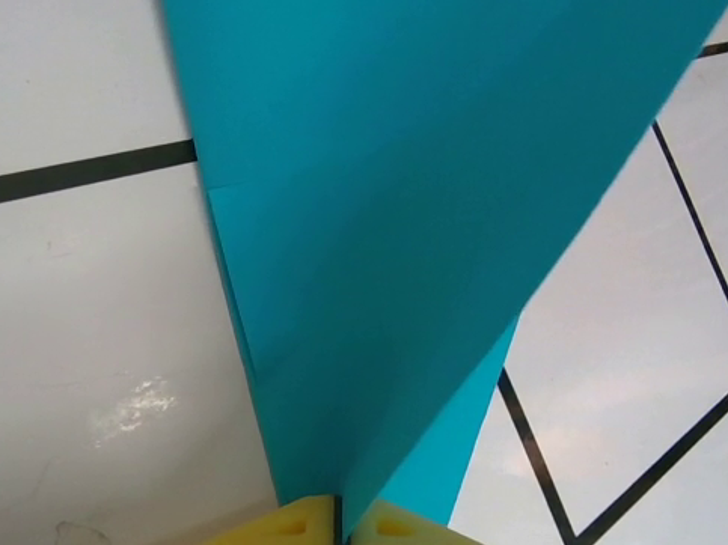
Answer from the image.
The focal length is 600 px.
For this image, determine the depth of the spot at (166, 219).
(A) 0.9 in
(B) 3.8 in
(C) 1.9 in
B
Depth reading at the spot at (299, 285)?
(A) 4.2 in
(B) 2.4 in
A
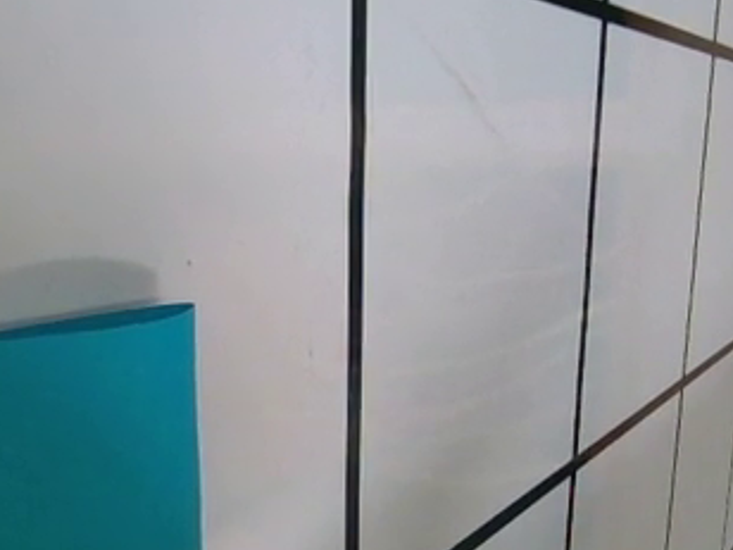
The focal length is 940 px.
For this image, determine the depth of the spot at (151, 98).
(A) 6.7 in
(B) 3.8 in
B
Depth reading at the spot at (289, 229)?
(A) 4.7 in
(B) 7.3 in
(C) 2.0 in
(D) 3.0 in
A
